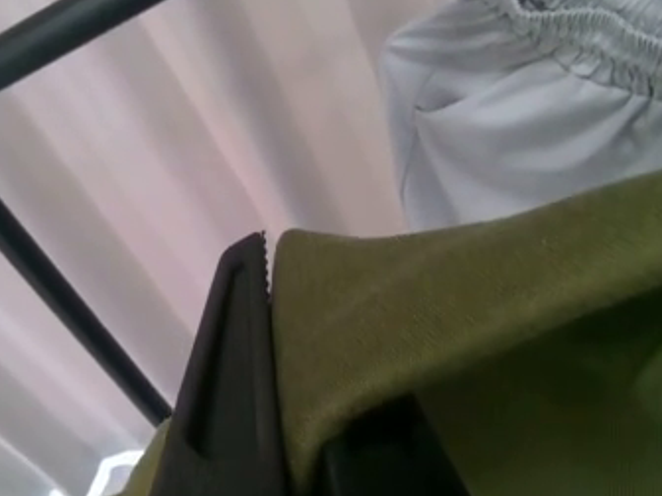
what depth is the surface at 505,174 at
Approximately 19.4 in.
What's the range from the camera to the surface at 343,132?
Approximately 46.3 in.
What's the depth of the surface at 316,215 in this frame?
Approximately 48.7 in.
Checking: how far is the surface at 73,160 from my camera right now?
Approximately 43.1 in.
